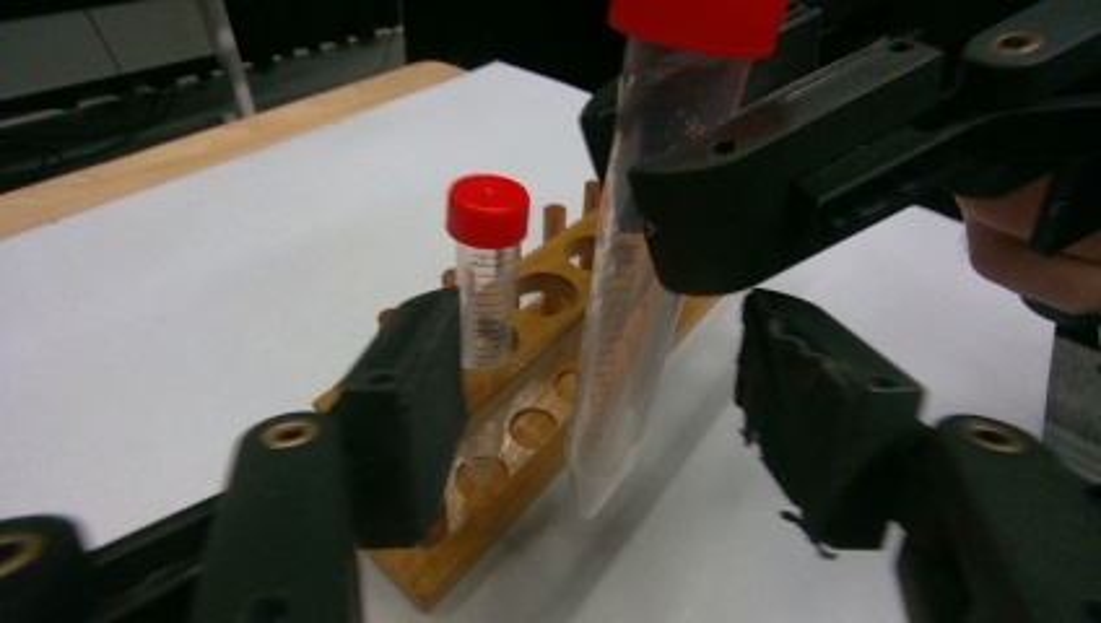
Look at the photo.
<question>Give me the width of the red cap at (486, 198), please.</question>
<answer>I'd estimate 0.019 meters.</answer>
